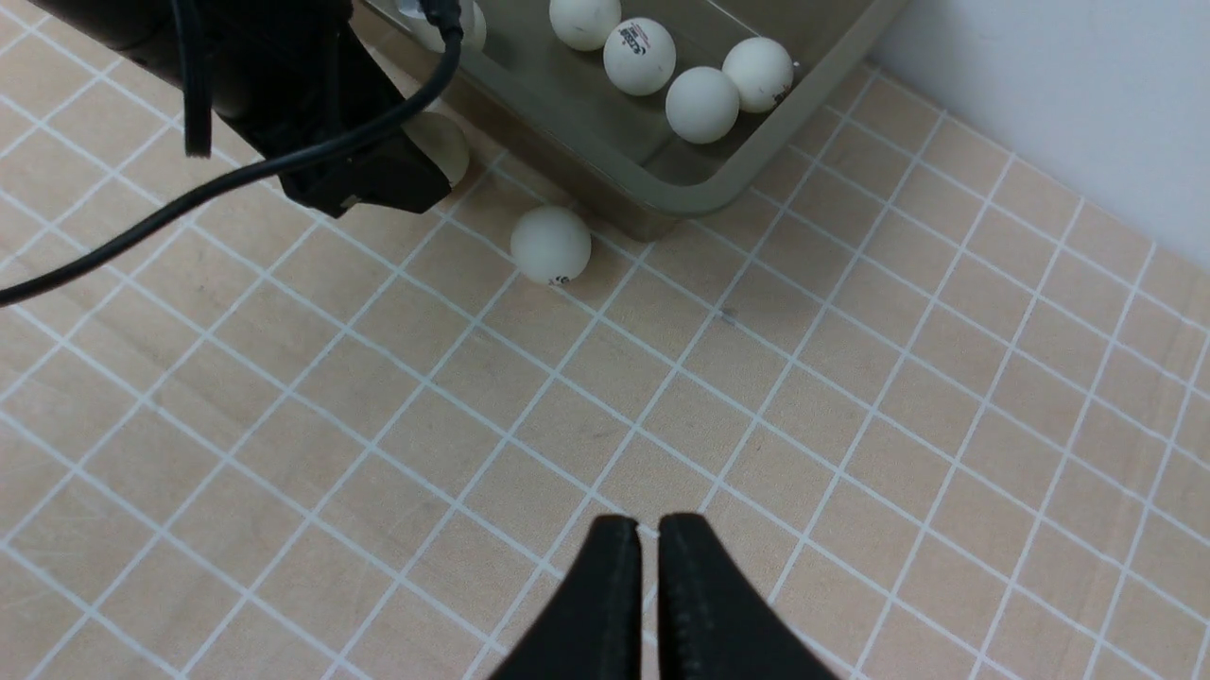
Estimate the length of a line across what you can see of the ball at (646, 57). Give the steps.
Physical size ≈ 4.0 cm
Edge pixels: (603, 57), (676, 57)
Apparent size = 676 − 603 = 73 px
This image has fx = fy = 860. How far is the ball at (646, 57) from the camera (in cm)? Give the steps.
Depth = focal length × physical size ÷ apparent size = 860 × 4.0 ÷ 73 = 47.1 cm
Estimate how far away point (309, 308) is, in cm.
41.6
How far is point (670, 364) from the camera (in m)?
0.433
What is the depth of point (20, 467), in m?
0.369
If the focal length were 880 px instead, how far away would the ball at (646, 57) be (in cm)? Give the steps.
Depth = focal length × physical size ÷ apparent size = 880 × 4.0 ÷ 73 = 48.2 cm
